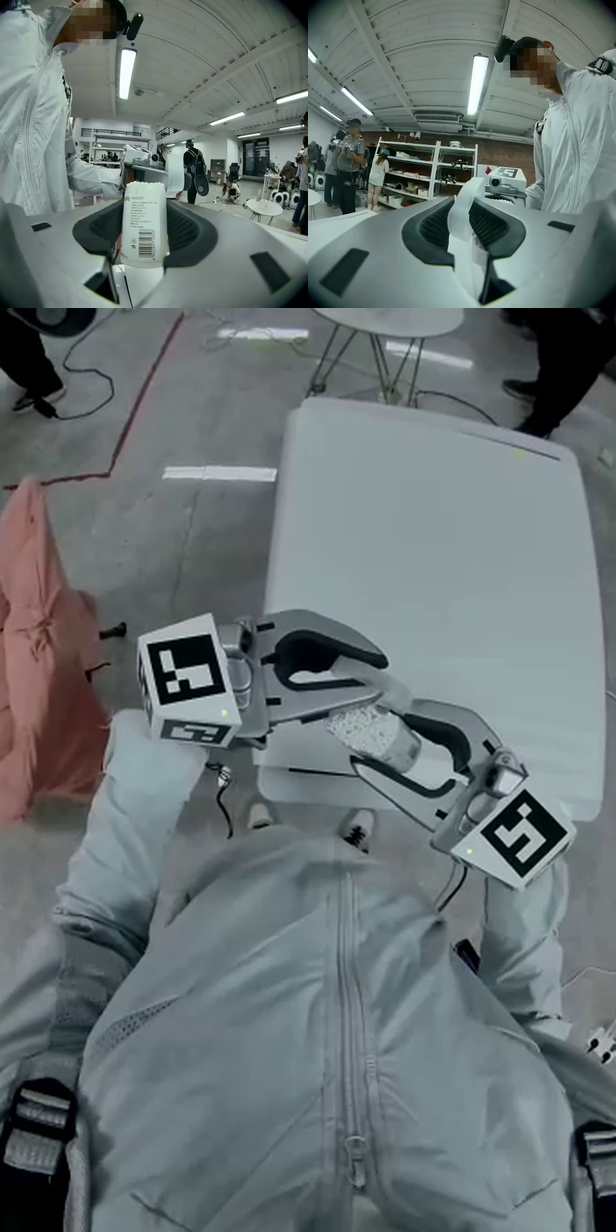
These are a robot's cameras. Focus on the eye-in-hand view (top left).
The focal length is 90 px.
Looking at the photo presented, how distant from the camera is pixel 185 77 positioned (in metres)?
1.723

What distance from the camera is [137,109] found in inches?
131.13

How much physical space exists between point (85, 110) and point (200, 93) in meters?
4.099

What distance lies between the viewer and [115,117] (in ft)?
11.312

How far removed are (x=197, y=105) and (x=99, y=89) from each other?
3144 mm

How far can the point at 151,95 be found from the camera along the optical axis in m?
2.489

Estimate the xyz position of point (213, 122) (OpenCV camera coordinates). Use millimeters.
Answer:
(2192, -1122, 2963)

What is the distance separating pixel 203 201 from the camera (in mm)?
2465

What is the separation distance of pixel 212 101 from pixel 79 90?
4.021 m

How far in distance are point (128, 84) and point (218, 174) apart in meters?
5.597

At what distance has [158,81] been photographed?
73.82 inches

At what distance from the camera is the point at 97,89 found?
198.9 cm

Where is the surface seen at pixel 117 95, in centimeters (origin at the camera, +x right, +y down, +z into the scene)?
(-110.5, -180.8, 239.7)

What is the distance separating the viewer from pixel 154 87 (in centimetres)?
212.1

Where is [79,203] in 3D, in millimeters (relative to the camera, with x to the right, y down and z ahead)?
(-1948, 1332, 1774)

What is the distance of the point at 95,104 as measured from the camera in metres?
2.733
